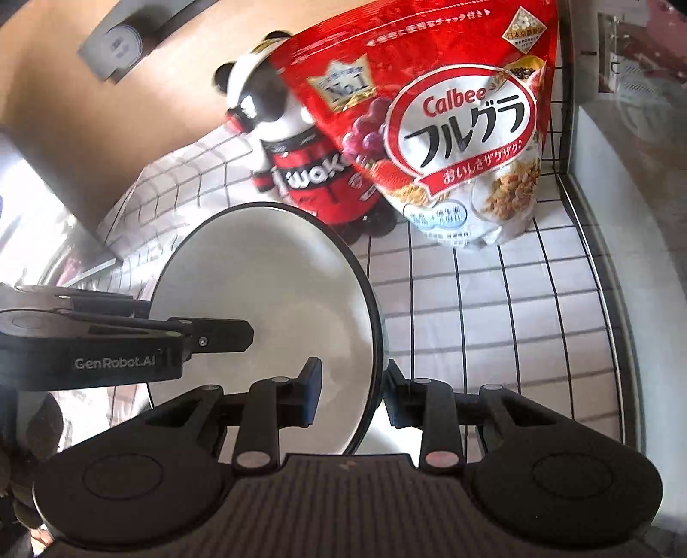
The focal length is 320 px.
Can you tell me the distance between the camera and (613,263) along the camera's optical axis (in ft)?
0.657

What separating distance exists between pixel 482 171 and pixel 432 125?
0.058 metres

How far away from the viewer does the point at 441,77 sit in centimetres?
19.2

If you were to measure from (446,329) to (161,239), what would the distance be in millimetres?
476

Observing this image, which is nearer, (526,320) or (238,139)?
(526,320)

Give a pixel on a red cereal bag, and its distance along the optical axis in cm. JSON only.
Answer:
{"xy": [451, 129], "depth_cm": 22.1}

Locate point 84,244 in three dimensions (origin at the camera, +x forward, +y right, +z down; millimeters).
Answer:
(393, -439, -76)

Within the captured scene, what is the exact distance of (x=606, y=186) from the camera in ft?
0.620

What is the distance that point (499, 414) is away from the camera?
69 mm

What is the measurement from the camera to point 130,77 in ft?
0.888

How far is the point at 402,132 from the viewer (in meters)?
0.218

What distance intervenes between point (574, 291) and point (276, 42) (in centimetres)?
33.5

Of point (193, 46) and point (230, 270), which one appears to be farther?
point (193, 46)

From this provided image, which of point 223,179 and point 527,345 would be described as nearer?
point 527,345

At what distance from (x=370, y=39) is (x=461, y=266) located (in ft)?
0.740

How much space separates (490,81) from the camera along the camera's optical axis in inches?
7.53

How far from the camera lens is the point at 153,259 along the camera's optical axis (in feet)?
1.647

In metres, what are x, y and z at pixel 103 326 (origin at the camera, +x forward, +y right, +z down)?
(0.098, -0.096, 0.014)
